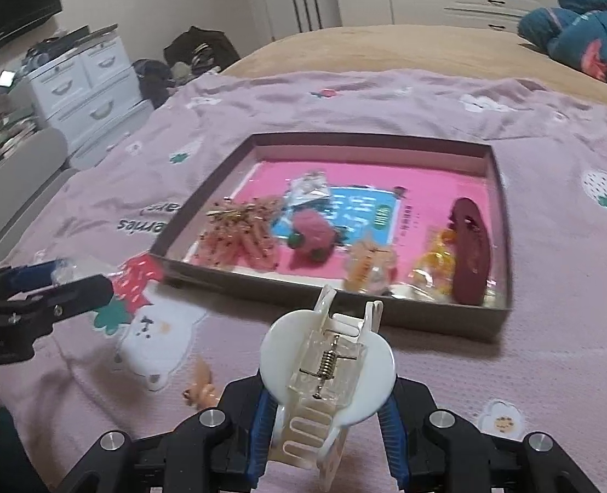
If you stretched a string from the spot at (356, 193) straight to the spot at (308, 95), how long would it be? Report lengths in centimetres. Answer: Just about 30.2 cm.
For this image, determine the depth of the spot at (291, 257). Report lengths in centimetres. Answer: It's roughly 30.4 cm from the lens.
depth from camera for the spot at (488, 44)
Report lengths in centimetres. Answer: 92.8 cm from the camera.
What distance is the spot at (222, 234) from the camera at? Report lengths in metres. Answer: About 0.302 m from the camera.
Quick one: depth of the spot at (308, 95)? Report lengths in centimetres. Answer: Around 55.7 cm.
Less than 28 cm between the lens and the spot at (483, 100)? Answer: nope
